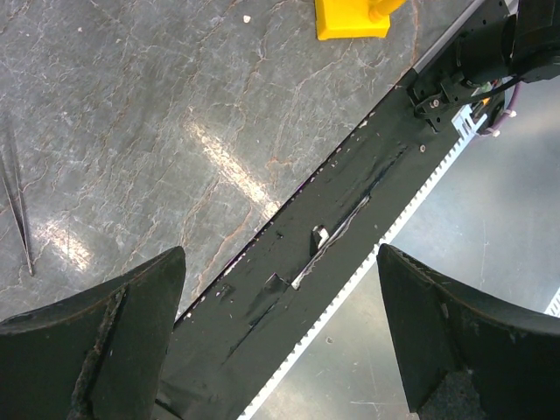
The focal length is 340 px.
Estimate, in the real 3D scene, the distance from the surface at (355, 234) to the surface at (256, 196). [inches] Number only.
4.9
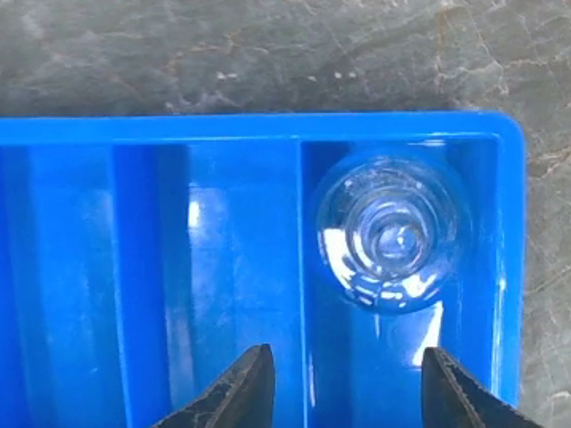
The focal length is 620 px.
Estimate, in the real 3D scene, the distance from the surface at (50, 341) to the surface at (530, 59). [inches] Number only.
11.8
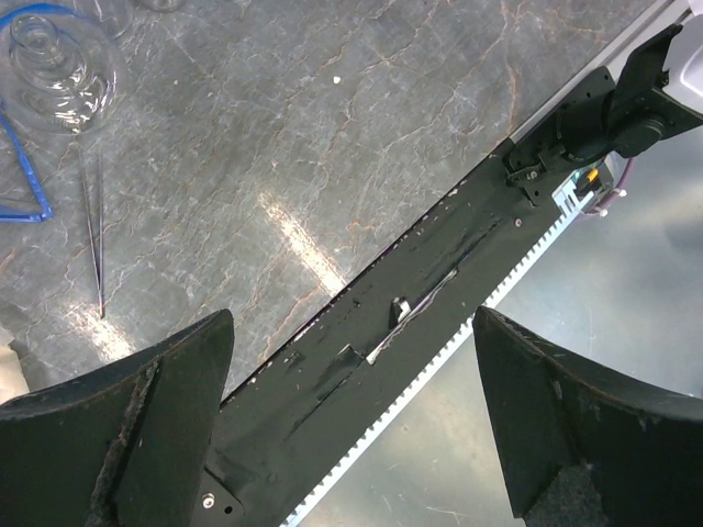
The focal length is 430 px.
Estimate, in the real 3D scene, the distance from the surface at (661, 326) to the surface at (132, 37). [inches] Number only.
26.9
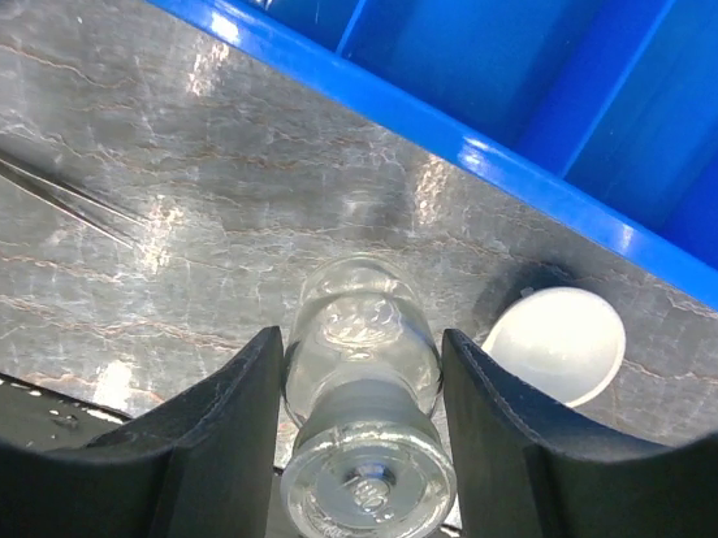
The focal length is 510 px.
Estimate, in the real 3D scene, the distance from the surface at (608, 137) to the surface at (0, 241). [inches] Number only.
11.0
